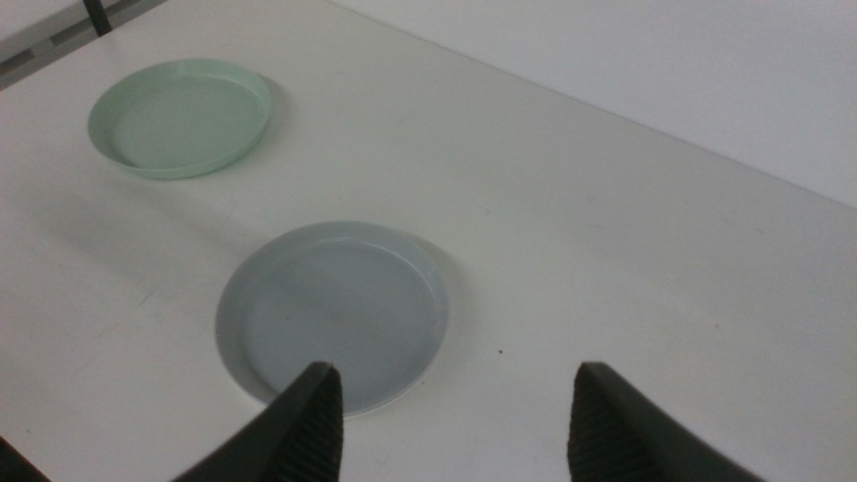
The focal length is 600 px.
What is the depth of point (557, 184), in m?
0.602
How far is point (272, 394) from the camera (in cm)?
45.5
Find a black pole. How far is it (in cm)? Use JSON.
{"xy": [99, 20], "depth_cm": 75.9}
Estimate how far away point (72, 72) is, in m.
0.729
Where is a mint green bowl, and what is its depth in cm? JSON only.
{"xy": [180, 118], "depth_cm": 67.0}
